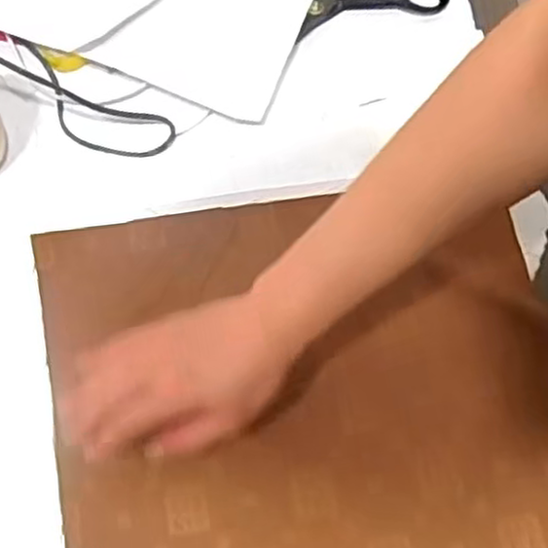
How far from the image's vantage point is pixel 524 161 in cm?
39.1

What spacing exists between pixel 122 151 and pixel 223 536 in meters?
0.327

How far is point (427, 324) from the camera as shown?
0.570 m

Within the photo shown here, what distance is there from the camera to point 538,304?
0.578 m

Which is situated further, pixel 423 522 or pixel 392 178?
pixel 423 522

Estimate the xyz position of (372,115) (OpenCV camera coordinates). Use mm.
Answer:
(85, -139, 650)

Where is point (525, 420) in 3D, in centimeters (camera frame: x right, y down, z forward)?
(18.3, 10.7, 55.5)

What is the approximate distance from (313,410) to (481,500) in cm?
13.2

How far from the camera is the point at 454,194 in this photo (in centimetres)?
40.0

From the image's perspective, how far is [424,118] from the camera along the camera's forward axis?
403 millimetres

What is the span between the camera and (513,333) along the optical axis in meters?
0.571

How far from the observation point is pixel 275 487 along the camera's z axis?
52.7 cm

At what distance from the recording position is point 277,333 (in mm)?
445

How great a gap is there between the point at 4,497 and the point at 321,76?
1.437ft

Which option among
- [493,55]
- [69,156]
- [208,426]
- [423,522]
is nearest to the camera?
[493,55]

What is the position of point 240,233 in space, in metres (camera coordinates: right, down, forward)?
(-0.027, -0.033, 0.589)

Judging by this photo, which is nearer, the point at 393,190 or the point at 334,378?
the point at 393,190

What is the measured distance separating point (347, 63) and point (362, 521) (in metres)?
0.391

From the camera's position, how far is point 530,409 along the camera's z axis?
21.93 inches

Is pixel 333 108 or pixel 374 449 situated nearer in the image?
pixel 374 449

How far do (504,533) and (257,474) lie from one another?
0.577ft

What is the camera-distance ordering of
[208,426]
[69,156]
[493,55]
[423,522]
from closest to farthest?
1. [493,55]
2. [208,426]
3. [423,522]
4. [69,156]

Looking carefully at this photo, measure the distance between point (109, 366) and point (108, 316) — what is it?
0.266 ft
